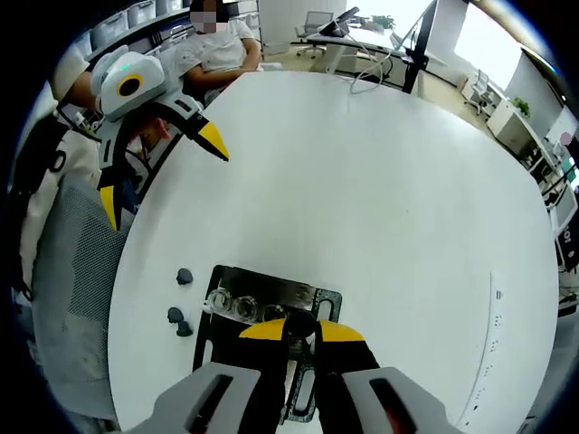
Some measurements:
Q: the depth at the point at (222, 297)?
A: roughly 0.140 metres
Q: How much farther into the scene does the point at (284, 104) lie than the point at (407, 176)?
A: roughly 0.072 metres
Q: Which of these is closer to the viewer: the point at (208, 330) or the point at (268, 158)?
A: the point at (208, 330)
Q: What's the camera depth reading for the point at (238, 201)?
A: roughly 0.229 metres
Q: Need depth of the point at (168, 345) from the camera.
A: roughly 0.158 metres
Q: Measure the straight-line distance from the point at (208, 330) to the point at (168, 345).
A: roughly 0.069 metres
